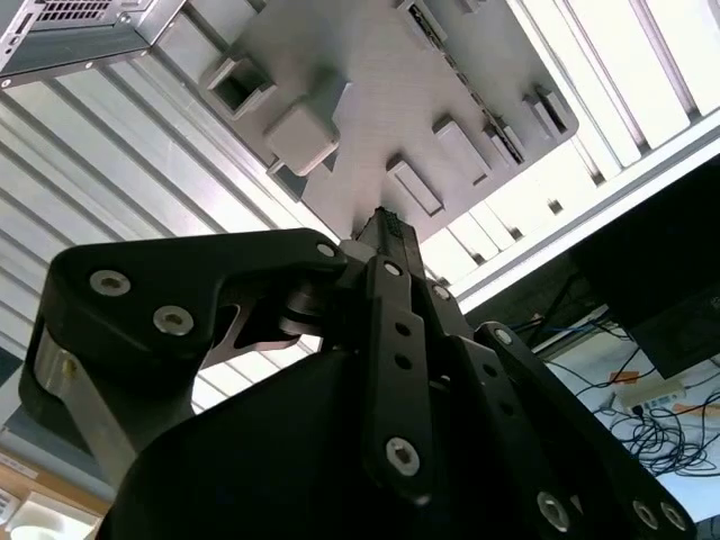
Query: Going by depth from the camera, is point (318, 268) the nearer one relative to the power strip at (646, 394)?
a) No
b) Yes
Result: b
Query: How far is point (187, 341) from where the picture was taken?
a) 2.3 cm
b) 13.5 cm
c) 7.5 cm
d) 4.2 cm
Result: c
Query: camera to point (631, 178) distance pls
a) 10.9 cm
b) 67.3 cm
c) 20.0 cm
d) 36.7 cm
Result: d
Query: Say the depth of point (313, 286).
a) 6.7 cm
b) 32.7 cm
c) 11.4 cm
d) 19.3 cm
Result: c
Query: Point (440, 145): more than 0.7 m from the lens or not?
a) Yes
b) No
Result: b
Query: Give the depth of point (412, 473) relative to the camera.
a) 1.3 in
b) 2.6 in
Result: b
